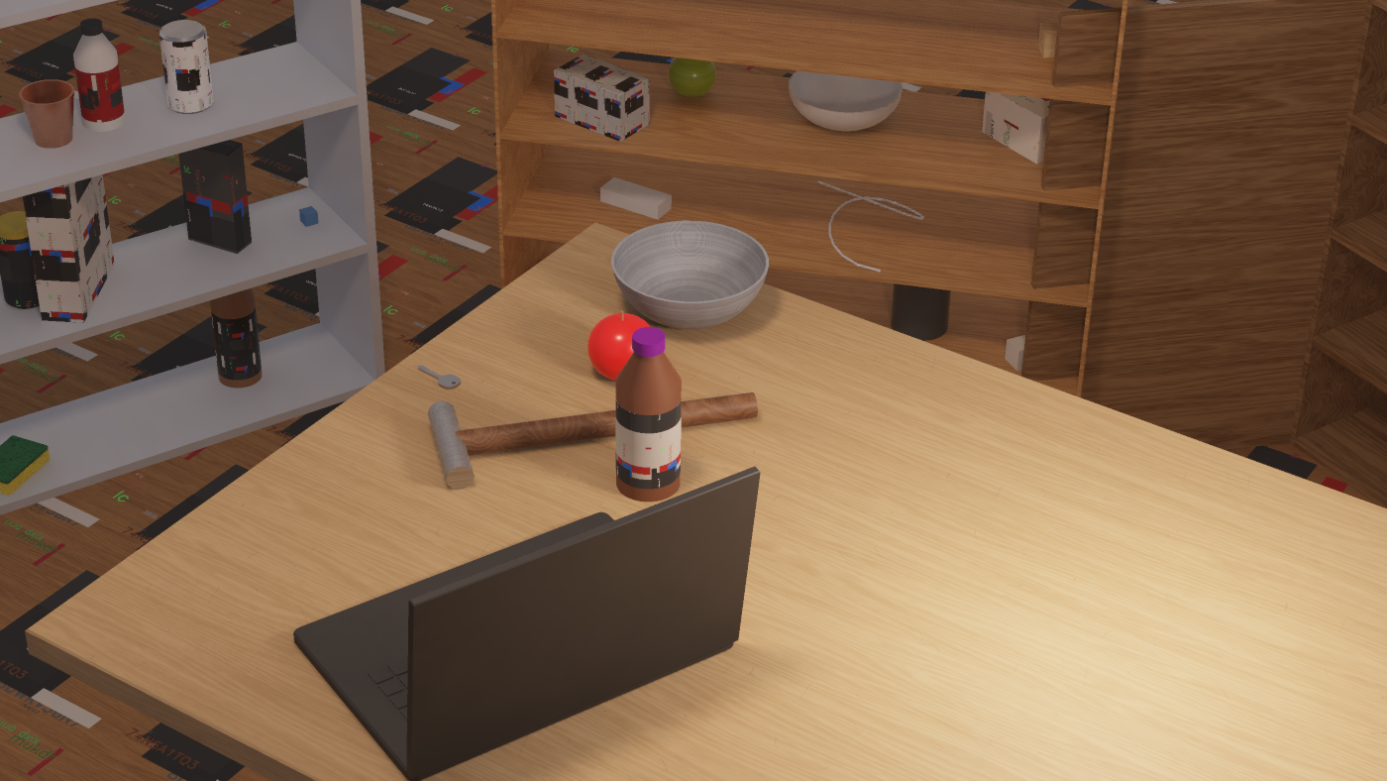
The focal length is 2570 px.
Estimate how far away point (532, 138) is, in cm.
373.0
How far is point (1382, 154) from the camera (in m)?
3.730
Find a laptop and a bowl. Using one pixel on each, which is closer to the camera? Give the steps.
Laptop: at (541, 627), depth ≈ 205.5 cm
Bowl: at (690, 273), depth ≈ 271.2 cm
Depths: 205.5 < 271.2
Closer: laptop
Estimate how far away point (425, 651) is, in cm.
198.9
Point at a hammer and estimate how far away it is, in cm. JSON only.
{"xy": [556, 430], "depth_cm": 245.9}
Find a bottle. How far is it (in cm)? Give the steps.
Position in the image: (648, 420)
Edge pixels: (615, 414), (681, 414)
Apparent size = 681 - 615 = 66 px
True size ≈ 6.0 cm
Distance = focal length * true size / apparent size = 2570 * 6.0 / 66 = 233.6 cm
